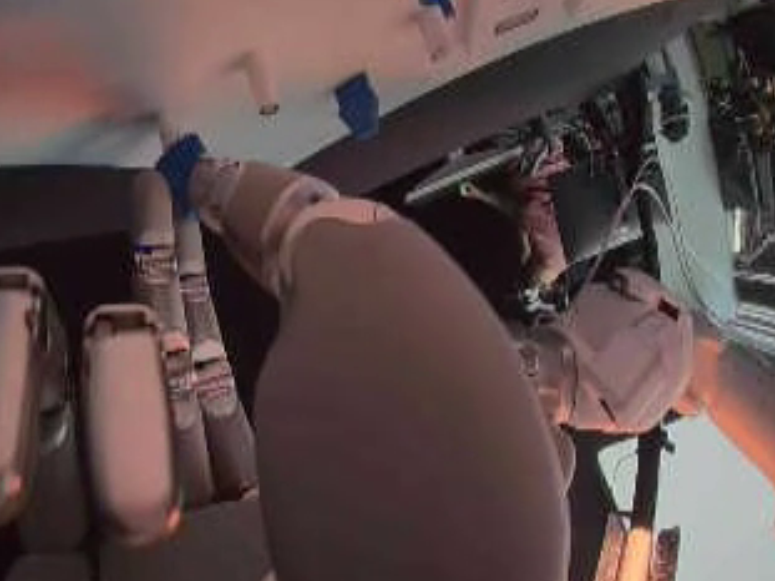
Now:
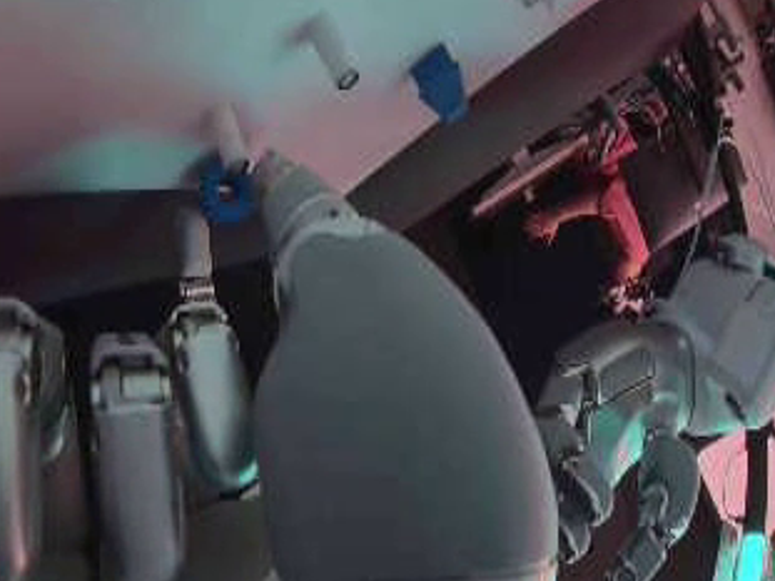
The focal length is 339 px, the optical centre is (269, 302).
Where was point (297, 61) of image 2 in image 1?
[229, 83]
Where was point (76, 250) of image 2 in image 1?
[27, 209]
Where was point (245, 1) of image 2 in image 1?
[192, 39]
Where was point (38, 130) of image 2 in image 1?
[15, 117]
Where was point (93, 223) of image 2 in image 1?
[46, 188]
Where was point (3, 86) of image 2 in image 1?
out of view
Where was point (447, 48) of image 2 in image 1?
[368, 76]
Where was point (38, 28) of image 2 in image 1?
[29, 47]
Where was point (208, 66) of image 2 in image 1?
[157, 81]
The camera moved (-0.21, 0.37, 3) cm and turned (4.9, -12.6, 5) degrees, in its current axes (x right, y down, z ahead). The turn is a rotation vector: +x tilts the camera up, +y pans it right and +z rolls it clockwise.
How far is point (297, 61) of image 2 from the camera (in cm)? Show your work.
Match in image 1: (229, 83)
Lens distortion: too large to triangulate
Estimated depth: about 10.1 cm
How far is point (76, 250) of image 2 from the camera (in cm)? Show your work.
Match in image 1: (27, 209)
Lens distortion: too large to triangulate
Estimated depth: about 14.0 cm
